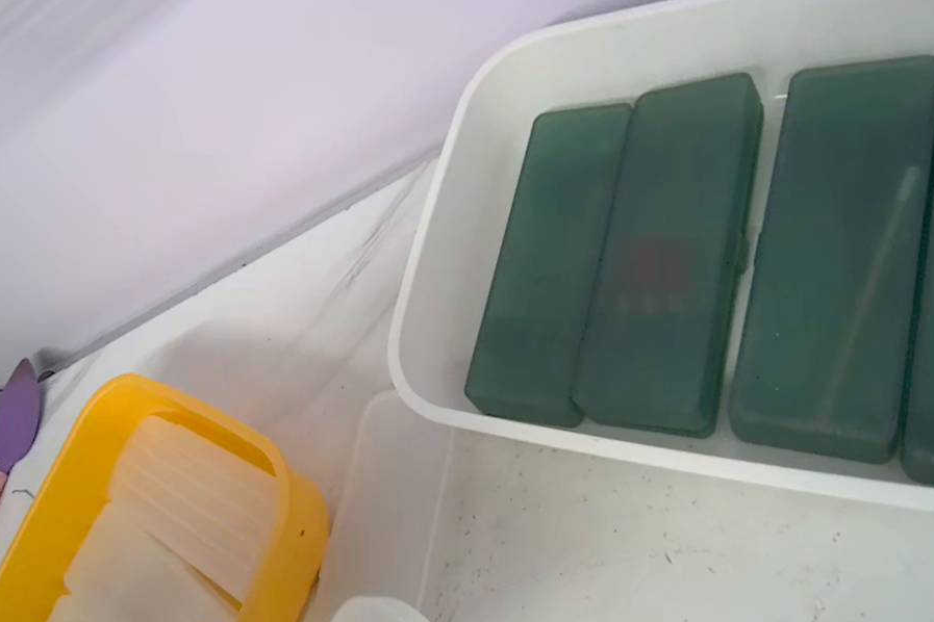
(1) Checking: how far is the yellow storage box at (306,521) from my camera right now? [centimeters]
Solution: approximately 44.1 cm
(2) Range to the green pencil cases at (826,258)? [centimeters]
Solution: approximately 34.2 cm
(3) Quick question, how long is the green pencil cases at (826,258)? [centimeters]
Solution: approximately 19.6 cm
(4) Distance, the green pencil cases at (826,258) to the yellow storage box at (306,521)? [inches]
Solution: approximately 12.4 in
